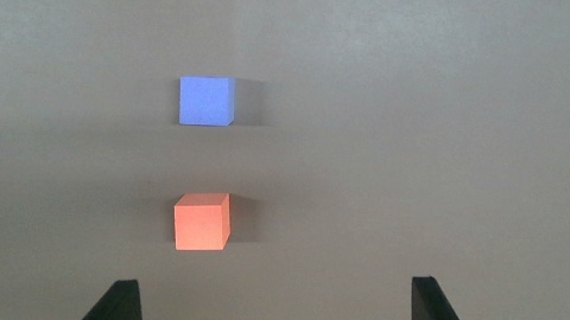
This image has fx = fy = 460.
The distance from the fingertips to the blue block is 436 millimeters.
